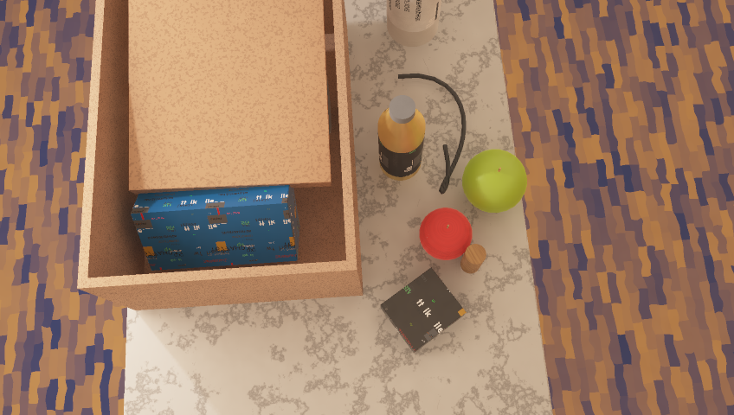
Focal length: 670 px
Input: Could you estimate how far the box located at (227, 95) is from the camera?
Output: About 0.817 metres.
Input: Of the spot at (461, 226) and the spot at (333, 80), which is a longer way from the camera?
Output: The spot at (333, 80).
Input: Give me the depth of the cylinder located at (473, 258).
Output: About 0.818 metres.
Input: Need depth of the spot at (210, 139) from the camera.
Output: About 0.808 metres.
